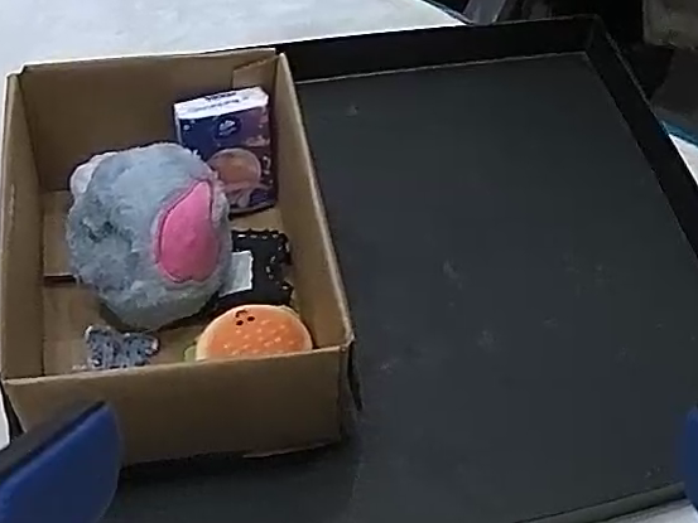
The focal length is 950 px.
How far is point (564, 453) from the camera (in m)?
0.471
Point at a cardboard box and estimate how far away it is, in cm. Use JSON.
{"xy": [68, 111], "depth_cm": 50.4}
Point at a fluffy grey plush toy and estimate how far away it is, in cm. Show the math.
Pixel: (145, 229)
Opposite edges: (142, 146), (153, 330)
Apparent size = sqrt((153 - 142)^2 + (330 - 146)^2) = 184 px
Real size ≈ 9.1 cm
Depth = focal length * real size / apparent size = 950 * 9.1 / 184 = 47.0 cm
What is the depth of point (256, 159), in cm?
52.4
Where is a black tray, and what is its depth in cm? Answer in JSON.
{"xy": [544, 281], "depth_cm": 54.6}
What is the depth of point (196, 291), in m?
0.460
